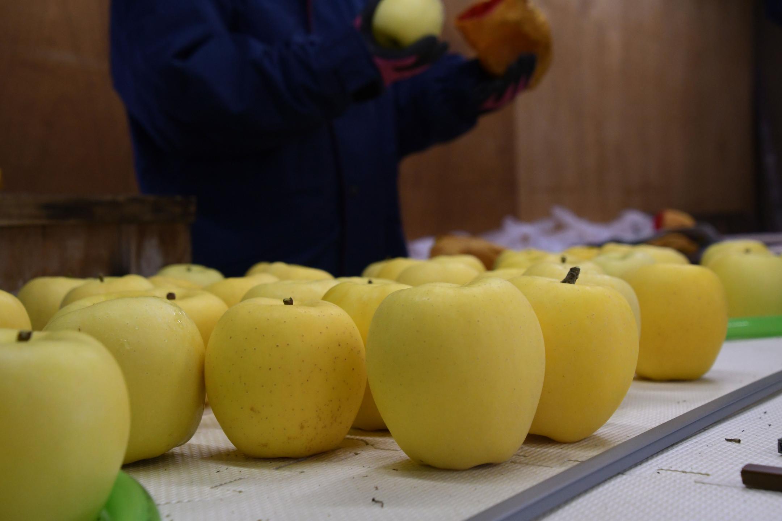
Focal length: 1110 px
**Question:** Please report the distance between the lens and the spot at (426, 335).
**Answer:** 53.0 centimeters.

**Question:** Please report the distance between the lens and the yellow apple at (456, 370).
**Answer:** 52.9 centimeters.

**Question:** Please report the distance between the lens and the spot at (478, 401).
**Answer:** 53.0 centimeters.

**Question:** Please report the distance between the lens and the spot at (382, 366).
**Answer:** 53.6 centimeters.

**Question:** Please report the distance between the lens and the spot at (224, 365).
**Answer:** 54.7 centimeters.

